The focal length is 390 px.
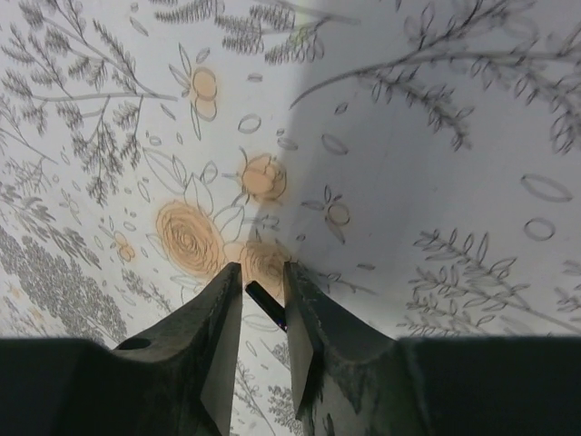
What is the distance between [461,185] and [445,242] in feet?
0.06

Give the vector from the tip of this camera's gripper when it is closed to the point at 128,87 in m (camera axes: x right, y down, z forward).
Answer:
(-0.054, -0.072, 0.004)

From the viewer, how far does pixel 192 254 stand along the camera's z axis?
0.587 ft

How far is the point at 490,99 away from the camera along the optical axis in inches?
3.83

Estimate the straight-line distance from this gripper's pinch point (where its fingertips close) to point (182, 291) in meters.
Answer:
0.07

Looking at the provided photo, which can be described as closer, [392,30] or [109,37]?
[392,30]

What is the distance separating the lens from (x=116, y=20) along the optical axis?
0.461 ft

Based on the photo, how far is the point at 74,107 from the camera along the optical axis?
6.85 inches

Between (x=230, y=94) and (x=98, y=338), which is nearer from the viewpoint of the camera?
(x=230, y=94)

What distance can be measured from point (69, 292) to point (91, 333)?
35 mm

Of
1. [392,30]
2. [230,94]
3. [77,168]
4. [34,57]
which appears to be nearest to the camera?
[392,30]

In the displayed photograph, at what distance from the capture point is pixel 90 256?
227mm

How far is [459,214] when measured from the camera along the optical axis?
11.3cm

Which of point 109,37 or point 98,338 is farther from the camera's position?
point 98,338

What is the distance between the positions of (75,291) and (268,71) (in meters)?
0.22

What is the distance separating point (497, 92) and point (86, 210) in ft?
0.64

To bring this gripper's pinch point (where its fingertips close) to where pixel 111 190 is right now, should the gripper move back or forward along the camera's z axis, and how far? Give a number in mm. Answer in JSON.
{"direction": "forward", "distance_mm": 40}

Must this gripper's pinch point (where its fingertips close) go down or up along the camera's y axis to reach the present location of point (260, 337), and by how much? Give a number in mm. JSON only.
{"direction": "down", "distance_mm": 35}

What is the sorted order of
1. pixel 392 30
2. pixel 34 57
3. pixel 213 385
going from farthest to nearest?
pixel 34 57
pixel 392 30
pixel 213 385

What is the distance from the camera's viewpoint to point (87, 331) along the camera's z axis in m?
0.28

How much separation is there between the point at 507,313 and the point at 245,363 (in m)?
0.12

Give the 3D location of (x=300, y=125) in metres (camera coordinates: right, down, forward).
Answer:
(0.003, -0.029, 0.124)

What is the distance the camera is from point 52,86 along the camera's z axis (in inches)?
6.92

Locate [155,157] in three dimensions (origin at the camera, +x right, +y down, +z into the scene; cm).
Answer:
(-5.7, -2.5, 16.2)

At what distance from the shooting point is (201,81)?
5.30 inches

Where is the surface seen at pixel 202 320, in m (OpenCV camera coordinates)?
(-0.020, 0.023, 0.087)

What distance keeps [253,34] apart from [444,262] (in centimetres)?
8.9
